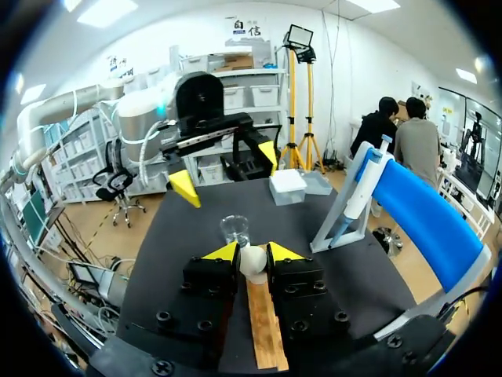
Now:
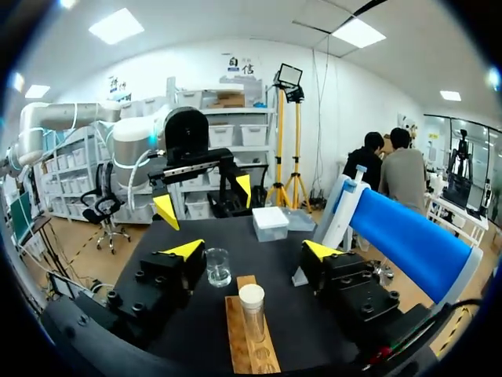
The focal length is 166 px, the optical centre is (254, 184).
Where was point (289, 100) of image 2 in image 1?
[300, 61]
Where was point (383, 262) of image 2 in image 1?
[394, 230]
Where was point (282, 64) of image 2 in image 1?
[292, 25]
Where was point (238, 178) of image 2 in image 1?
[260, 145]
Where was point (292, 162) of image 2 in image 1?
[305, 122]
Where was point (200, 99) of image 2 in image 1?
[206, 63]
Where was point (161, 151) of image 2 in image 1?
[173, 121]
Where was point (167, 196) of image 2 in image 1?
[184, 172]
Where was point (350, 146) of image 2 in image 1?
[364, 109]
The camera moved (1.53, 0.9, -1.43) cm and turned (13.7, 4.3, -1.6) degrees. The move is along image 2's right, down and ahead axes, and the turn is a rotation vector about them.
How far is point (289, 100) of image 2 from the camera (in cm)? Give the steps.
Same point in image 1: (300, 61)
Lens distortion: too large to triangulate
Depth by eye ≈ 191.1 cm
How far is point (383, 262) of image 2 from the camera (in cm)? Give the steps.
Same point in image 1: (394, 230)
Lens distortion: too large to triangulate
Depth by eye ≈ 114.6 cm
